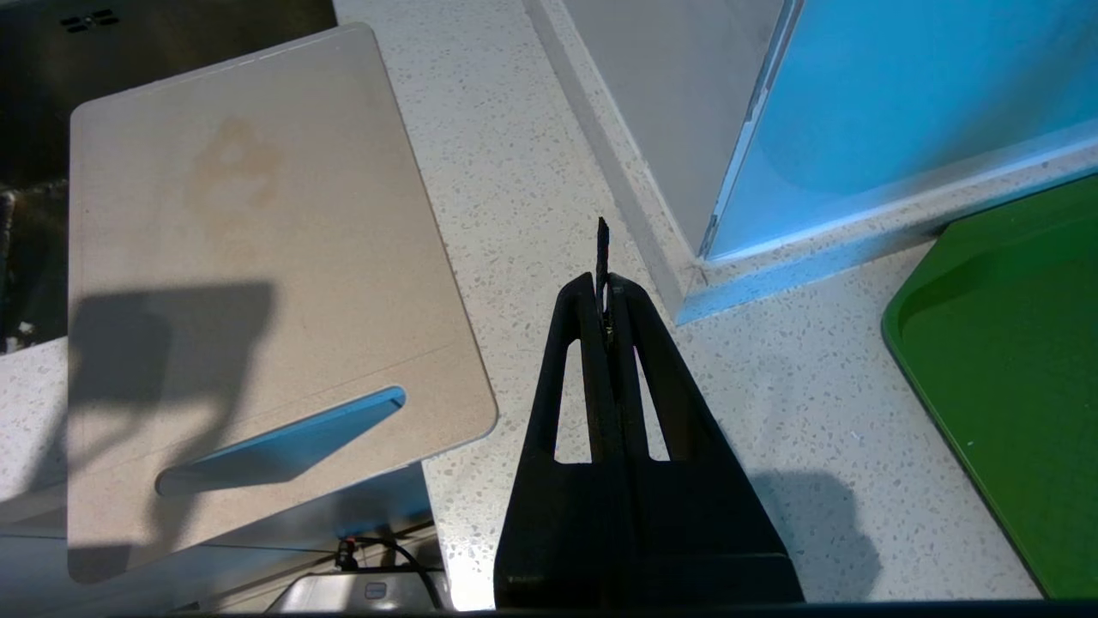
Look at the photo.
Give your best guess for how wide the beige cutting board is. Answer in cm. Reply in plain English.
About 24.8 centimetres.
What is the Euclidean distance between the beige cutting board @ [264, 301] and the green tray @ [992, 307]? Answer in cm. Reply in plain English.
Approximately 46.5 centimetres.
